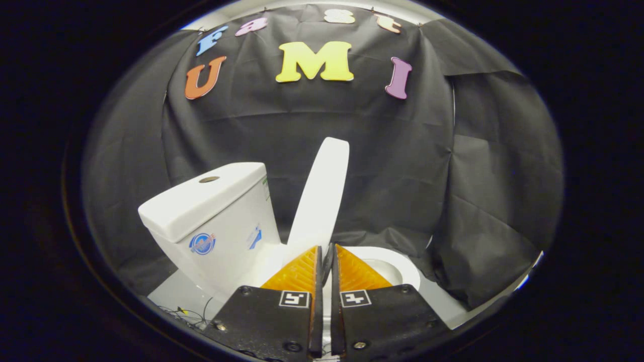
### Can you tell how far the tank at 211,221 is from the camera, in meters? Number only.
0.201

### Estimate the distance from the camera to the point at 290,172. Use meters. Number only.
0.950

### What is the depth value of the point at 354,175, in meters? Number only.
0.965

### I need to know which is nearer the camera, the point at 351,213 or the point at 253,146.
point at 253,146

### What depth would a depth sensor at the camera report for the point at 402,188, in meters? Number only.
0.971

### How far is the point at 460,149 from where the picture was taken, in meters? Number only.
0.656

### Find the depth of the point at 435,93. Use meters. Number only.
0.632

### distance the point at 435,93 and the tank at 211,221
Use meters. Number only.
1.155

